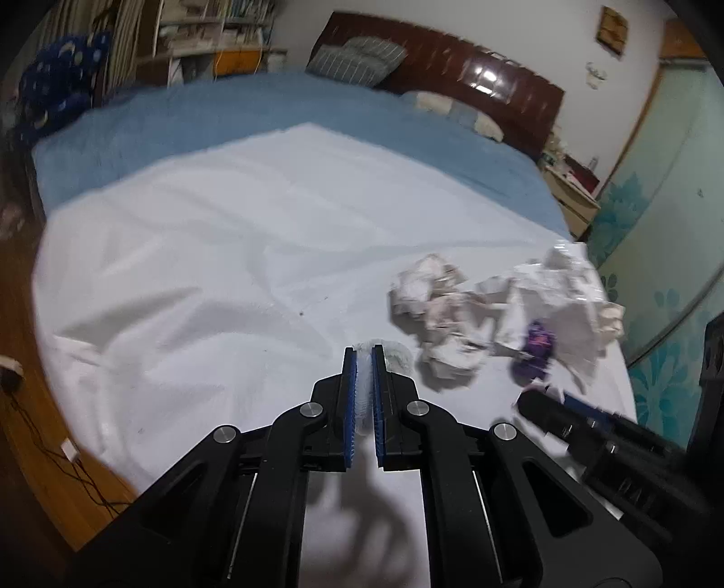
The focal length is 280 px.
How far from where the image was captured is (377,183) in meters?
0.38

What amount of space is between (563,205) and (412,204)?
1.58 meters

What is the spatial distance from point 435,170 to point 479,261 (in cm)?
29.9

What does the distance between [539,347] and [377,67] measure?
5.495 feet

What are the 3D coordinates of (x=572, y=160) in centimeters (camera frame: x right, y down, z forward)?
(135.9, -84.4, 124.1)

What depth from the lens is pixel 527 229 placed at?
1.411 feet

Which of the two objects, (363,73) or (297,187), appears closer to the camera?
(297,187)

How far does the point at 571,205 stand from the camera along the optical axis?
4.216 feet

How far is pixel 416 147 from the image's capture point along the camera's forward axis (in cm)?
60.6

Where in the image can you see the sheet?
[204, 272]

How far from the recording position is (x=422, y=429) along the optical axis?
2.72 inches

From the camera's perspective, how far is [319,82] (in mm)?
1103

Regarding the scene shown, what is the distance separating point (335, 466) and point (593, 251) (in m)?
1.89

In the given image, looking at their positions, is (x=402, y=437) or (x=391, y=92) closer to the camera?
(x=402, y=437)

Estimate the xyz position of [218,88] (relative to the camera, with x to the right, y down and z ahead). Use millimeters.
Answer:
(-547, -783, 751)

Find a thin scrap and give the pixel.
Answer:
(394, 355)

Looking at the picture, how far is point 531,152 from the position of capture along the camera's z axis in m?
1.32

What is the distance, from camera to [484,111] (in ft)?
4.26

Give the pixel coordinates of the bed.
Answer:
(136, 131)
